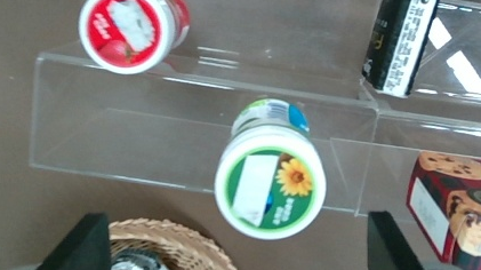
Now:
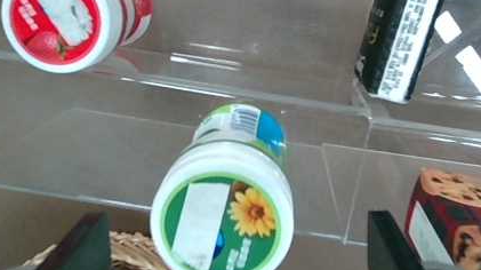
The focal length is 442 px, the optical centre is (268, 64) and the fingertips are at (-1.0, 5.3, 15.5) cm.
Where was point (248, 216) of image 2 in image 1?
[291, 180]
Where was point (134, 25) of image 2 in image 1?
[178, 34]
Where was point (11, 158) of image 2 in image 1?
[77, 146]
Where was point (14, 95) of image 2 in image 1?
[81, 93]
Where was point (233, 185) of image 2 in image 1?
[280, 157]
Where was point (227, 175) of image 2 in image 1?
[276, 149]
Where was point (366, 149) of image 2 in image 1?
[373, 138]
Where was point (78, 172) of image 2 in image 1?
[133, 157]
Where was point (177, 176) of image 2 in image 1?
[236, 151]
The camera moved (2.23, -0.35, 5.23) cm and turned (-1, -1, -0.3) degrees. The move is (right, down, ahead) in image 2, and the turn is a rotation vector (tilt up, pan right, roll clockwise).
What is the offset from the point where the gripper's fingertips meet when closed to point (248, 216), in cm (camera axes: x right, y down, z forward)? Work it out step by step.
In image 1: (291, 180)
Lens distortion: small
Corrected for the turn = (291, 180) rotated by (1, 1, 0.3) degrees = (298, 172)
Disparity in x = 298 − 248 = 50 px
Pixels from centre = 298 − 268 = 30 px
Depth = (focal length × move right − pixels from centre × move ahead) / disparity = (442 × 2.23 − 30 × 5.23) / 50 = (985.66 − 156.9) / 50 = 828.76 / 50 = 16.6 cm
Right of the camera = (x − centre x) × depth / focal length = (248 − 268) × 16.6 / 442 = -0.8 cm
Down from the camera = (y − centre y) × depth / focal length = (216 − 64) × 16.6 / 442 = 5.7 cm
From the fingertips = (right, down, depth) − fingertips = (-0.8, 5.7, 16.6) − (-1.0, 5.3, 15.5) = (0.2, 0.4, 1.1) cm
Is that point where the fingertips would close? maybe
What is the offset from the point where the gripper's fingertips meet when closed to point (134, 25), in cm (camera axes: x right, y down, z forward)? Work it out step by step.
In image 1: (178, 34)
Lens distortion: small
Corrected for the turn = (178, 34) rotated by (1, 1, 0.3) degrees = (186, 26)
Disparity in x = 186 − 134 = 52 px
Pixels from centre = 186 − 268 = -82 px
Depth = (focal length × move right − pixels from centre × move ahead) / disparity = (442 × 2.23 − (-82) × 5.23) / 52 = (985.66 − (-428.86)) / 52 = 1414.52 / 52 = 27.2 cm
Right of the camera = (x − centre x) × depth / focal length = (134 − 268) × 27.2 / 442 = -8.2 cm
Down from the camera = (y − centre y) × depth / focal length = (25 − 64) × 27.2 / 442 = -2.4 cm
From the fingertips = (right, down, depth) − fingertips = (-8.2, -2.4, 27.2) − (-1.0, 5.3, 15.5) = (-7.2, -7.7, 11.7) cm
Is that point where the fingertips would close? no
